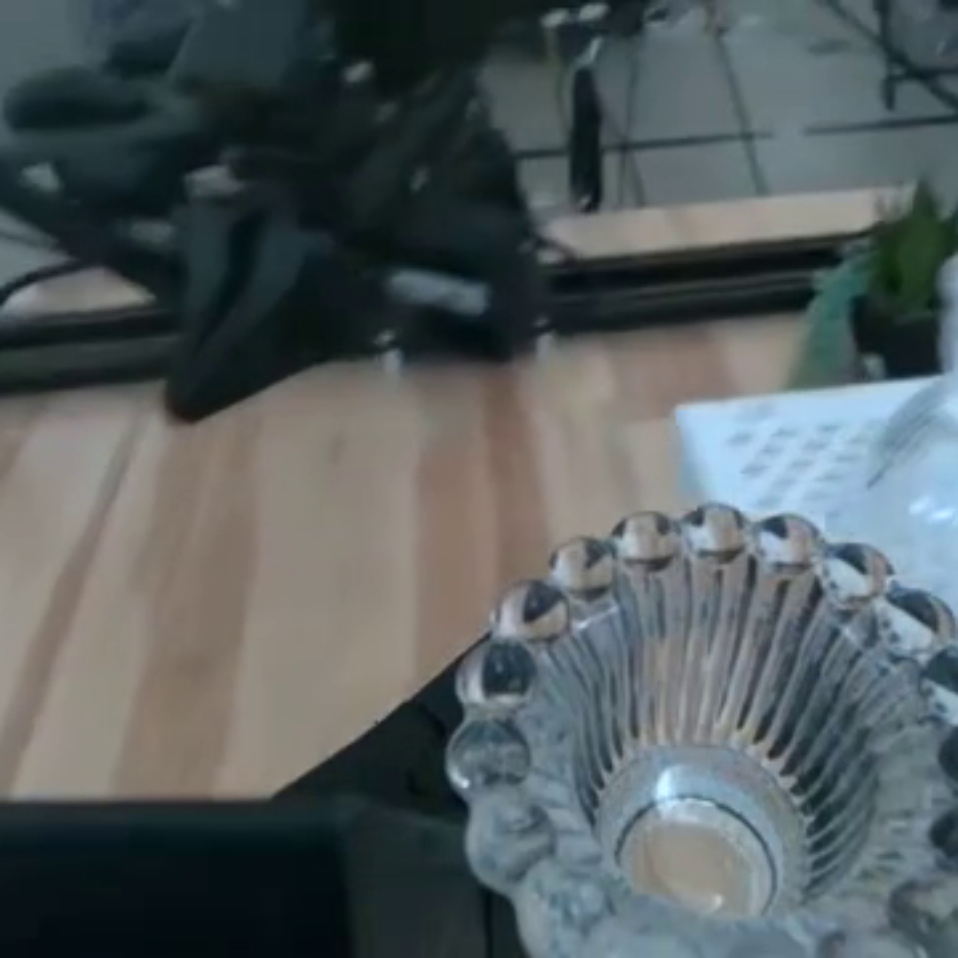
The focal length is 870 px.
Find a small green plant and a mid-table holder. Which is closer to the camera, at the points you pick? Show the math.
Small green plant: pixel (919, 238), depth ≈ 49.1 cm
Mid-table holder: pixel (741, 781), depth ≈ 8.9 cm
Depths: 8.9 < 49.1
Answer: mid-table holder
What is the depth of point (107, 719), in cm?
40.3
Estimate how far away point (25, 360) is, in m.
0.590
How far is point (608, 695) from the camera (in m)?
0.086
